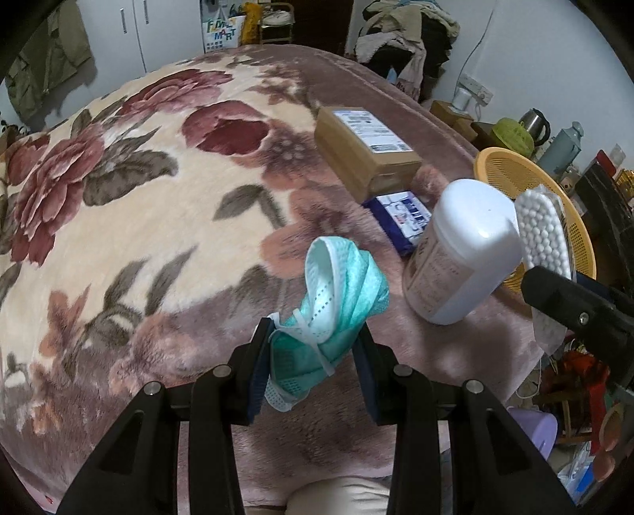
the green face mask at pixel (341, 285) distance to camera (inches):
3.5
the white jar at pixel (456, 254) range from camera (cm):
17.9
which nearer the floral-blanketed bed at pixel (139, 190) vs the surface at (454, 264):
surface at (454, 264)
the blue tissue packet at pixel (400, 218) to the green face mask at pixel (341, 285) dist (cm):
25.7
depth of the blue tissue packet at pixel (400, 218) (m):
0.312
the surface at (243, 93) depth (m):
0.467
